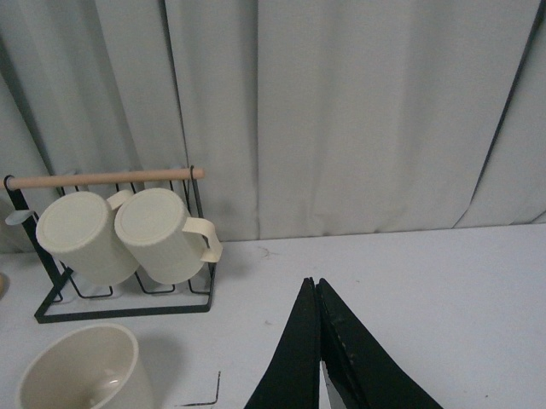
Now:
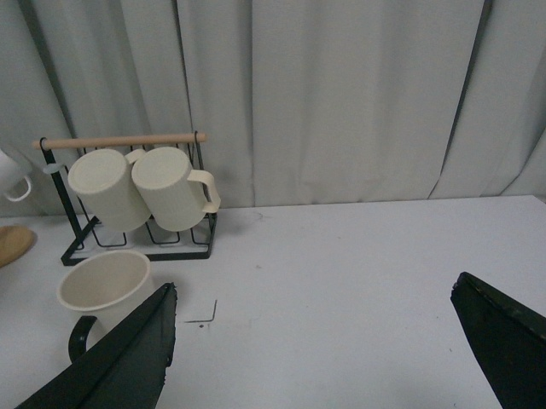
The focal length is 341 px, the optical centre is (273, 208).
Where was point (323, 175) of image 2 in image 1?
[338, 205]
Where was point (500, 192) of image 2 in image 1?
[532, 220]
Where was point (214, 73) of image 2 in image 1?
[213, 96]
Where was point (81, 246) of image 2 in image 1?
[59, 298]
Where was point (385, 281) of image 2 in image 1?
[418, 342]
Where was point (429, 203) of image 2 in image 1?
[456, 233]
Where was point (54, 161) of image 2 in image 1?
[23, 202]
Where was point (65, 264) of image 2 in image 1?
[39, 322]
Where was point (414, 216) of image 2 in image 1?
[440, 251]
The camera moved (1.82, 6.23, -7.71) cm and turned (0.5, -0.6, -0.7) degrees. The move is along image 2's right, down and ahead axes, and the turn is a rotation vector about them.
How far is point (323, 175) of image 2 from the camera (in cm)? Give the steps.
Match in image 1: (338, 205)
Lens distortion: small
With the camera's turn undone = (338, 205) rotated by (-0.5, 0.6, 0.7) degrees = (342, 209)
Disparity in y = 209 - 175 = 34 px
Pixels from centre = 209 - 208 = 1 px
Depth = (focal length × move down - pixels from centre × move ahead) / disparity = (341 × 6.23 - 1 × (-7.71)) / 34 = (2124.43 - (-7.71)) / 34 = 2132.14 / 34 = 62.7 cm
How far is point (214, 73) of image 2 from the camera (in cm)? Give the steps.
Match in image 1: (213, 96)
Lens distortion: small
With the camera's turn undone = (213, 96) rotated by (-0.5, 0.6, 0.7) degrees = (218, 99)
Disparity in y = 99 - 73 = 26 px
Pixels from centre = 99 - 208 = -109 px
Depth = (focal length × move down - pixels from centre × move ahead) / disparity = (341 × 6.23 - (-109) × (-7.71)) / 26 = (2124.43 - 840.39) / 26 = 1284.04 / 26 = 49.4 cm
